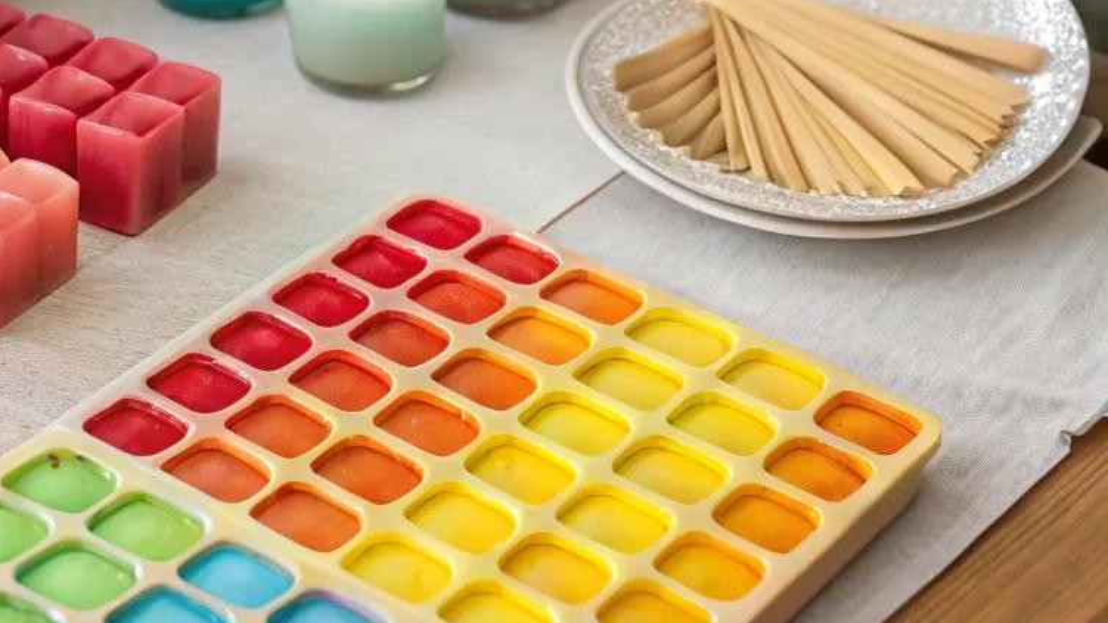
Q: Roughly how far is the spot at pixel 829,279 from the bundle of craft sticks at 828,93 in the actual scene?
(1) 43mm (2) 73mm (3) 26mm
A: 2
Q: How far does the camera sit from the spot at pixel 497,449?
(1) 541mm (2) 1077mm (3) 272mm
A: 2
Q: distance camera the bundle of craft sticks at 828,93
(1) 4010mm (2) 2695mm (3) 1811mm (4) 1217mm
A: 4
Q: Tell me how far into the scene the spot at pixel 829,279 sits, measured from the camera.
(1) 1169mm (2) 580mm (3) 288mm
A: 1
Q: How far does the spot at pixel 61,121 lie from the point of view of this shot?
(1) 1981mm (2) 1186mm
A: 2
Q: From the spot at pixel 497,449, how far is the spot at pixel 61,121?
(1) 190mm (2) 115mm
A: 1
Q: Estimate how far from the lens the spot at pixel 906,607 is.
(1) 612mm (2) 1053mm (3) 356mm (4) 207mm
A: 2
